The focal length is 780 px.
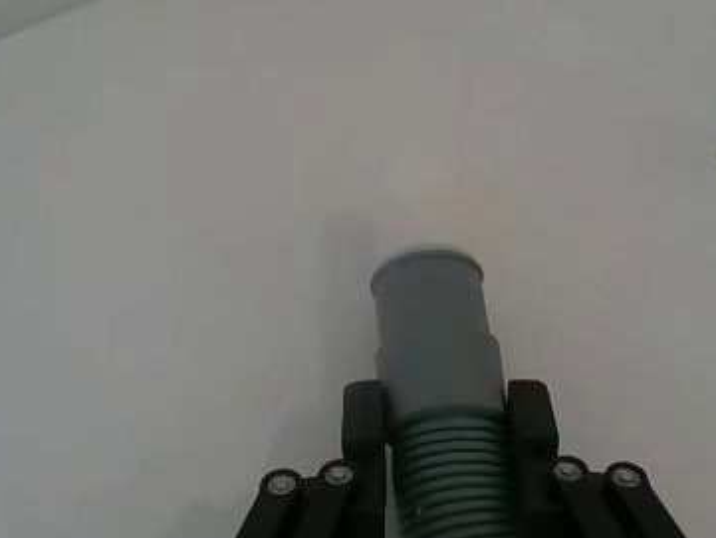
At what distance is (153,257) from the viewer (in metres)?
0.23

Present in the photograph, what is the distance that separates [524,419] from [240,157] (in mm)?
137

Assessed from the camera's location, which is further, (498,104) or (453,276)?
(498,104)

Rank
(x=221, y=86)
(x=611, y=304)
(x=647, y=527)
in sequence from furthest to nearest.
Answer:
(x=221, y=86), (x=611, y=304), (x=647, y=527)

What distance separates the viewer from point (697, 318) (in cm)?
19.0

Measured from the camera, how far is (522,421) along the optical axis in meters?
0.15

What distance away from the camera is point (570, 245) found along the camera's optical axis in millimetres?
207

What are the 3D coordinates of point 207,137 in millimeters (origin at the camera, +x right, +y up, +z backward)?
(-47, 41, -255)

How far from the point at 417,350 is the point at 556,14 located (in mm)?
157

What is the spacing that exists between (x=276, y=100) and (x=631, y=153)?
11.5 cm

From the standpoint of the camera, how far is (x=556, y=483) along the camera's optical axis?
0.14 metres

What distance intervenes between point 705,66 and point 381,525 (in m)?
0.19

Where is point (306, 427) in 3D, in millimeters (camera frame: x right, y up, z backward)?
(-13, -39, -194)

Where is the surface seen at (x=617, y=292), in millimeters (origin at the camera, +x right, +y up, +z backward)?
(67, -6, -196)

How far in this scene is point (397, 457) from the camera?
15.5 centimetres

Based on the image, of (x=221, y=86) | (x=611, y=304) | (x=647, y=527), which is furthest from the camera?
(x=221, y=86)

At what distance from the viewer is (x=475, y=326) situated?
168mm

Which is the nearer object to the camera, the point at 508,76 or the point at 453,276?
the point at 453,276

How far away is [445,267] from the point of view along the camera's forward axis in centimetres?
17.7

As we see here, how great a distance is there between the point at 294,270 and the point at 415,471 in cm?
8.7

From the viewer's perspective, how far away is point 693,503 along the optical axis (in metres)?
0.16

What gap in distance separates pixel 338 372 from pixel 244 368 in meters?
0.03

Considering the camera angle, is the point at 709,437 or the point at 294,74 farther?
the point at 294,74
